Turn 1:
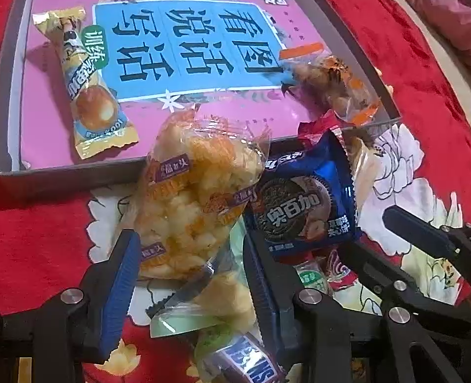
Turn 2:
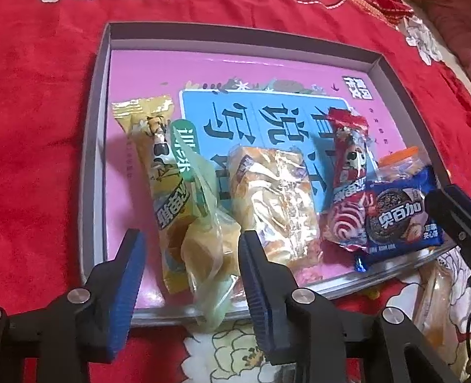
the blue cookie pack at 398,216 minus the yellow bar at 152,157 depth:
4 centimeters
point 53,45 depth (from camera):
20 centimeters
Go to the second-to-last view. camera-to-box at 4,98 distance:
14 centimeters
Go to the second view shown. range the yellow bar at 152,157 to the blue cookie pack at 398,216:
17 centimeters
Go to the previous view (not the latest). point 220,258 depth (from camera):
14 centimeters
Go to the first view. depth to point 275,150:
18 centimeters
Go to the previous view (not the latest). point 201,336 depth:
13 centimeters
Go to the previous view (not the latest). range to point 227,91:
22 centimeters
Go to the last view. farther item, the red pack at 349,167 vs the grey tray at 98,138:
the red pack
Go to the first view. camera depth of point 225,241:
15 centimeters
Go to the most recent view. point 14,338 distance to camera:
6 centimeters
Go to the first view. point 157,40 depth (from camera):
21 centimeters
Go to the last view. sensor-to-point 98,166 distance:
18 centimeters
